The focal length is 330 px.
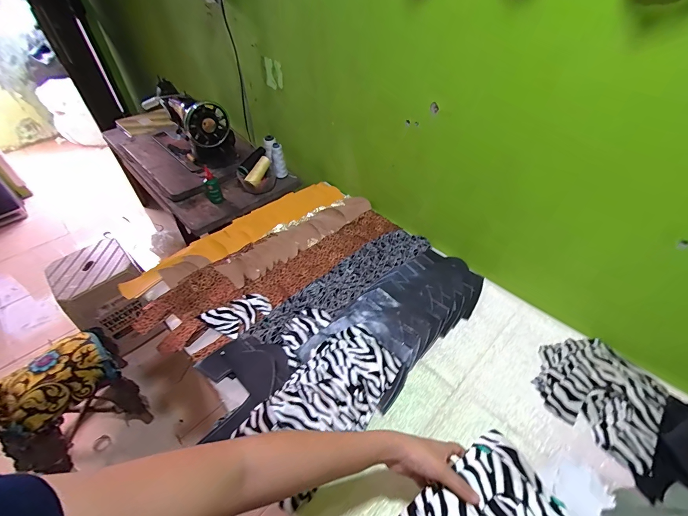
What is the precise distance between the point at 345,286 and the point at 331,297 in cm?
4.6

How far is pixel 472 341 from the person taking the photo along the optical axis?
677mm

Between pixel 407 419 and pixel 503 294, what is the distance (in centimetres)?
37.8

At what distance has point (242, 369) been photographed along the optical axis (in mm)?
632

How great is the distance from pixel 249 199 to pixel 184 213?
0.662ft

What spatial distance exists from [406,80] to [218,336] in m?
0.68

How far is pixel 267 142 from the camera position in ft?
3.63

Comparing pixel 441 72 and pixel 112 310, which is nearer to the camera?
pixel 441 72

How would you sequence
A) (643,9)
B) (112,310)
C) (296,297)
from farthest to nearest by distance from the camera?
(112,310) → (296,297) → (643,9)

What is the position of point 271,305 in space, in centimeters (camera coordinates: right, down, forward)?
(-16.5, 10.9, 74.4)

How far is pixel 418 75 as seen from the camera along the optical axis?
2.188 feet

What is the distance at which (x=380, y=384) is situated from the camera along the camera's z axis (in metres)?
0.60

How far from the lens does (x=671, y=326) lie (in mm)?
557

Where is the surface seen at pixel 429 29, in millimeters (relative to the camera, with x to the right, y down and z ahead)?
(158, -419, 602)

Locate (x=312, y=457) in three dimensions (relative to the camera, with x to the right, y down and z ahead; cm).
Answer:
(-3.4, 21.2, 34.8)

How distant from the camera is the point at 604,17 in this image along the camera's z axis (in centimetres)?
43.1

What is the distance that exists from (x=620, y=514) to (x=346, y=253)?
0.66 m

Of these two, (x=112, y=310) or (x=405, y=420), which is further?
(x=112, y=310)

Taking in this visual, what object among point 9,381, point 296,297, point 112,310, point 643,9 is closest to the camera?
point 643,9

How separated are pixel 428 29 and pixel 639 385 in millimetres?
739

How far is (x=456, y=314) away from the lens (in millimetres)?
707

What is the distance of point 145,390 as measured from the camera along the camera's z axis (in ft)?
4.55

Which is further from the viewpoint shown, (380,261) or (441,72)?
(380,261)
